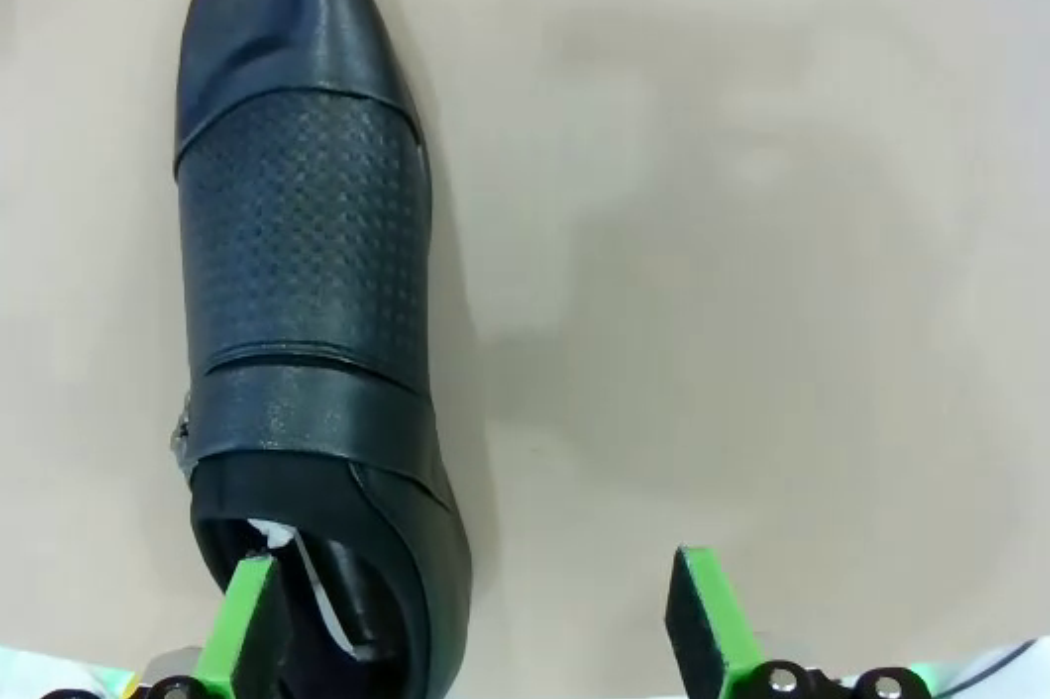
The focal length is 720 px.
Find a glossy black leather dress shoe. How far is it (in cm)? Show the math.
Pixel: (302, 163)
Endpoints: (190, 357), (425, 332)
Apparent span = √((425 - 190)² + (357 - 332)²) = 236 px
Actual span ≈ 6.7 cm
Distance from the camera = focal length × actual span / apparent span = 720 × 6.7 / 236 = 20.4 cm
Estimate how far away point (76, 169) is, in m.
0.25
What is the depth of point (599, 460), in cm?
26.2
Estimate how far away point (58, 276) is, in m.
0.27
